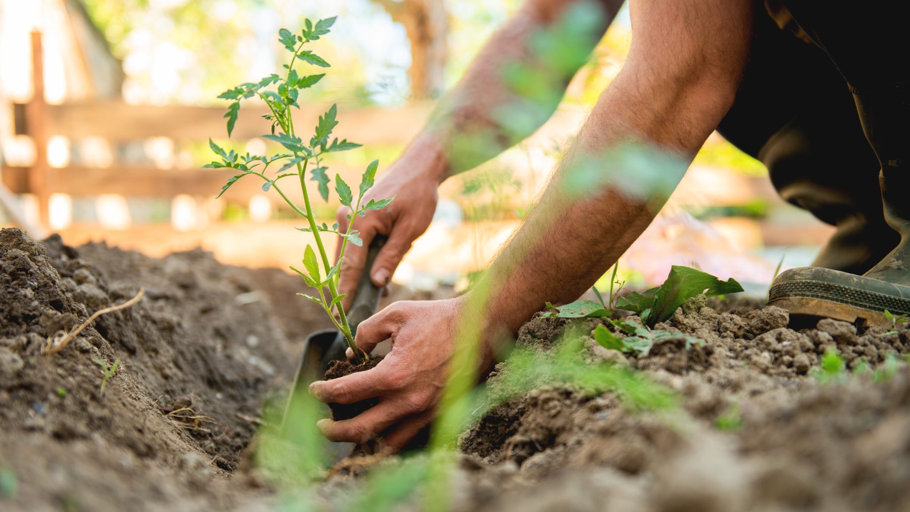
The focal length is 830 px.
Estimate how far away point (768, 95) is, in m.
0.83
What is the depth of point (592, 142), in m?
0.61
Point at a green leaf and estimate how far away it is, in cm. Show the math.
Pixel: (686, 290)
Endpoints: (651, 308), (734, 279)
Apparent size = sqrt((734 - 651)^2 + (308 - 279)^2) = 88 px
Physical size: about 6.5 cm
Depth = focal length * physical size / apparent size = 830 * 6.5 / 88 = 61.3 cm
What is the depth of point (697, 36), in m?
0.59
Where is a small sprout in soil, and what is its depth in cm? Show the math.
Pixel: (299, 164)
Endpoints: (280, 31), (359, 361)
Apparent size = sqrt((359 - 280)^2 + (361 - 31)^2) = 339 px
Physical size: about 23.8 cm
Depth = focal length * physical size / apparent size = 830 * 23.8 / 339 = 58.3 cm
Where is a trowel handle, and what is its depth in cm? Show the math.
Pixel: (366, 288)
Endpoints: (355, 333), (380, 235)
Apparent size = sqrt((380 - 355)^2 + (333 - 235)^2) = 101 px
Physical size: about 9.1 cm
Depth = focal length * physical size / apparent size = 830 * 9.1 / 101 = 74.8 cm
